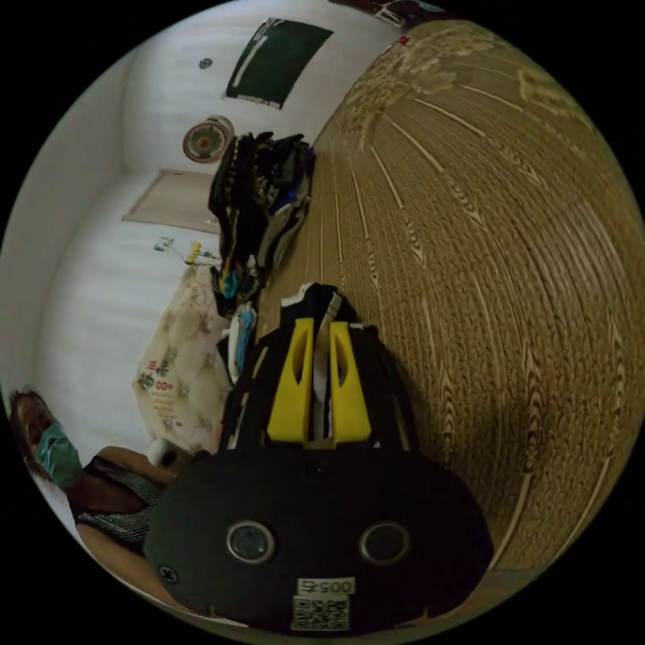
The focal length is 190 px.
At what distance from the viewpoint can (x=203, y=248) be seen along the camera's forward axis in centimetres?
214.0

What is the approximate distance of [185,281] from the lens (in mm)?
1863

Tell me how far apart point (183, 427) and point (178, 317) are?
1131 millimetres

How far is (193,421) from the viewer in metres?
1.490

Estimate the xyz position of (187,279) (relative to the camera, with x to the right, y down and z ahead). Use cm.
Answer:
(-154.0, -58.1, 187.4)

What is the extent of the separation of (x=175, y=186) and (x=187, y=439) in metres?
3.745

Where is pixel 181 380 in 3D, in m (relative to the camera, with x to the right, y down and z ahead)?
(-1.345, 0.504, 1.545)

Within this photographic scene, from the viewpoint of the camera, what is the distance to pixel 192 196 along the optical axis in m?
2.195

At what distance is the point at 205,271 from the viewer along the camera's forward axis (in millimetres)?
1991

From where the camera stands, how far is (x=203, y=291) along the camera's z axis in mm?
1889

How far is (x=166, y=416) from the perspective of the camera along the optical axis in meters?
1.389

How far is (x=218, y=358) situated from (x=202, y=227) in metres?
1.913

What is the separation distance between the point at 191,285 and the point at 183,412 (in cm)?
137.2

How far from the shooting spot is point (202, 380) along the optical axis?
164.8cm

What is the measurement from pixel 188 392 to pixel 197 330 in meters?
0.645

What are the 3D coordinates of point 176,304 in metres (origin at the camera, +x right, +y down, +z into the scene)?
(-1.556, -0.270, 1.730)

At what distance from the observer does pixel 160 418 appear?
1.358 metres

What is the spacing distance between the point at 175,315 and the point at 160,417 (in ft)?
3.511
